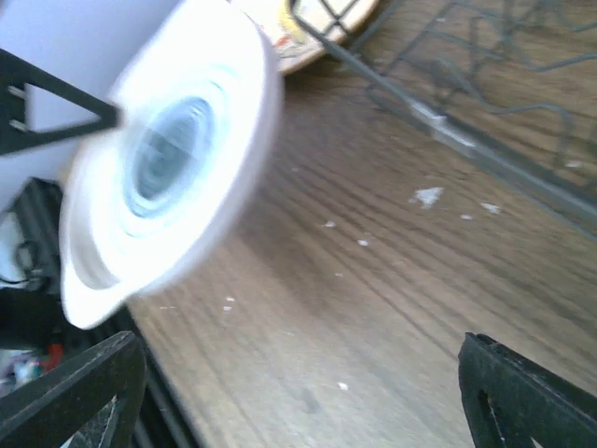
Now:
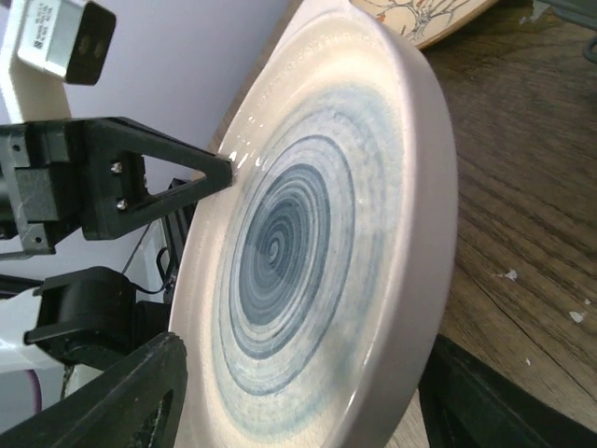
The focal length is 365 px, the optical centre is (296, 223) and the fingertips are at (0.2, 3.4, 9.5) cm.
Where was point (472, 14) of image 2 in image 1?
[308, 60]
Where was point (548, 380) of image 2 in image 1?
[348, 281]
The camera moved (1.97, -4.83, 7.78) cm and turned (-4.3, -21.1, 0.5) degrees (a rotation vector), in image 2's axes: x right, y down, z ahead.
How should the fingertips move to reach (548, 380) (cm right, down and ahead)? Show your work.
In image 1: (348, 281)
Lens distortion: small
Without the rotation = (348, 281) rotated by (4.3, 21.1, -0.5) degrees = (499, 258)
Disparity in y = 258 - 380 = -122 px
Pixels from centre = 258 - 223 = 35 px
Depth = (focal length * move down - pixels from centre * move ahead) / disparity = (365 * (-4.83) - 35 * 7.78) / (-122) = (-1762.95 - 272.3) / (-122) = -2035.25 / (-122) = 16.7 cm
Right of the camera: about 11.7 cm
Down from the camera: about 7.2 cm
Offset = (right, down, depth) - fingertips = (11.7, 7.2, 16.7) - (0.2, 3.4, 9.5) = (11.5, 3.8, 7.2) cm
Between the fingers? no
